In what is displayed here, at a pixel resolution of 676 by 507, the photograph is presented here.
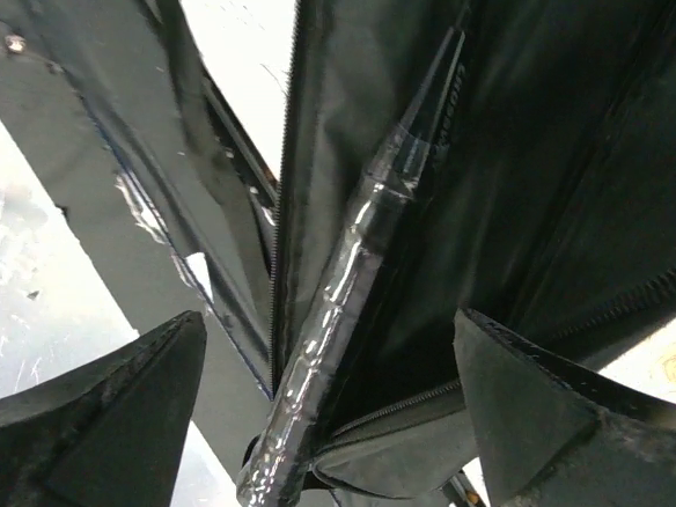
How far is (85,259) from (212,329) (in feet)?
0.309

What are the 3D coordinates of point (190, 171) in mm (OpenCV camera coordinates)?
(-80, -44, 270)

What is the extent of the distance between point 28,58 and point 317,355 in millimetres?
249

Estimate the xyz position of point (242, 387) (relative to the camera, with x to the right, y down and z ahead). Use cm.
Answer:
(-5.5, 7.8, 28.9)

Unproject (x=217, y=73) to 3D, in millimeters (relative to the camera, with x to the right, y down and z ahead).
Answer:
(-62, -92, 254)

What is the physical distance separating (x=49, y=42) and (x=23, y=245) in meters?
0.128

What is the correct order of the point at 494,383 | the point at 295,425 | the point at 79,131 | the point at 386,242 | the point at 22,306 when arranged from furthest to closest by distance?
1. the point at 22,306
2. the point at 79,131
3. the point at 295,425
4. the point at 386,242
5. the point at 494,383

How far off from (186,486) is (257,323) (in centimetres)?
13.2

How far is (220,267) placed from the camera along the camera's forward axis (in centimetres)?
27.7

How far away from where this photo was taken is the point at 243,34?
0.245 m

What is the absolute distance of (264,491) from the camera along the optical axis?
20.4 cm

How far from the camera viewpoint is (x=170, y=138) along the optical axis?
0.270 meters

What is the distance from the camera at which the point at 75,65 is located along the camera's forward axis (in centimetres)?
27.8

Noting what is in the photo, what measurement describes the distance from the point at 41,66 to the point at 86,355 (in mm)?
179

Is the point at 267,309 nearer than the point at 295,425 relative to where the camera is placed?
No

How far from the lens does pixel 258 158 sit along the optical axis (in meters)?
0.257

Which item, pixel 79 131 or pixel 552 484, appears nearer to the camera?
pixel 552 484

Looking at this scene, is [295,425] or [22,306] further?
[22,306]

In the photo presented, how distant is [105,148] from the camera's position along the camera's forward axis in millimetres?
282

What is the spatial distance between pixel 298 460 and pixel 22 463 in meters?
0.152

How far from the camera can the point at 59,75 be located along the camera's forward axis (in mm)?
281

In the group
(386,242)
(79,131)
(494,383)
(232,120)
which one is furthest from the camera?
(79,131)

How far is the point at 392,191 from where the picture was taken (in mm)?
163
